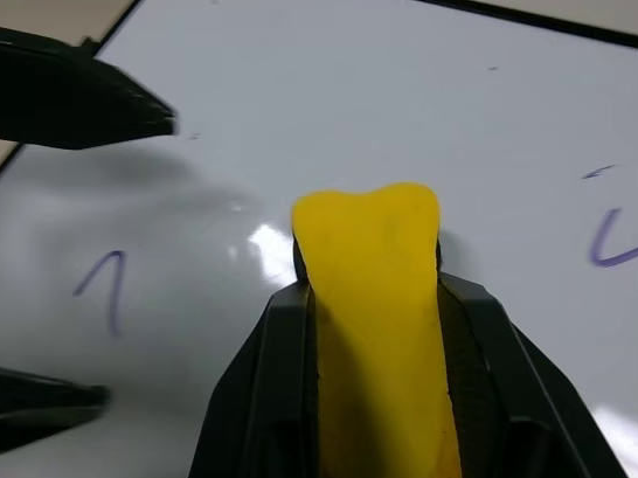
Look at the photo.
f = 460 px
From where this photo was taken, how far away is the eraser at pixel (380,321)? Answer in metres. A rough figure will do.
0.09 metres.
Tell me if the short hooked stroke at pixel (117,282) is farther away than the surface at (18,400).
Yes.
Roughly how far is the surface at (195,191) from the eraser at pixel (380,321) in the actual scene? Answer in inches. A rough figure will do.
I get 4 inches.
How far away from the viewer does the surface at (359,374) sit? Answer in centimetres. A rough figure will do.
It's 9 centimetres away.
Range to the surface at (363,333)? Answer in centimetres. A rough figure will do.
The surface at (363,333) sits about 9 centimetres away.
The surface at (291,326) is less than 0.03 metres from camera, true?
No.
